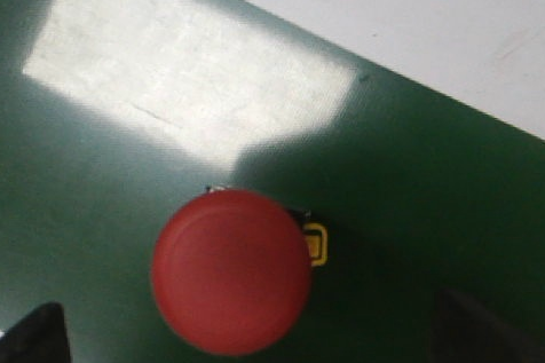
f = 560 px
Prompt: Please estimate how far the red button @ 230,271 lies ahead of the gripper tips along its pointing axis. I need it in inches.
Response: 0.5

